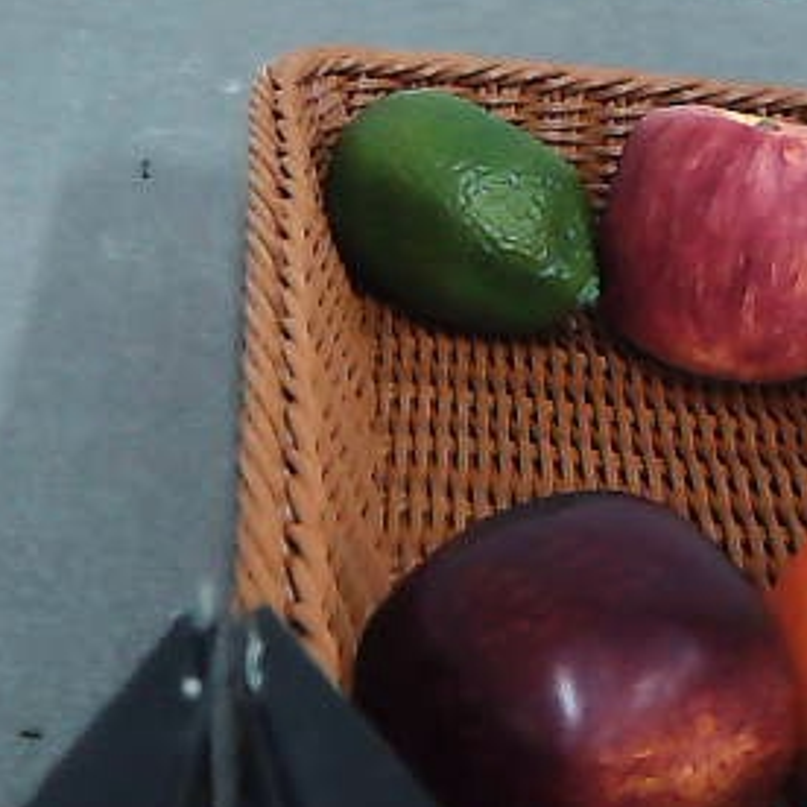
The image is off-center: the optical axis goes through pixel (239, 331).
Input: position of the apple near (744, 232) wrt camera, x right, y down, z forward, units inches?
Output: (4.8, -0.9, 12.7)
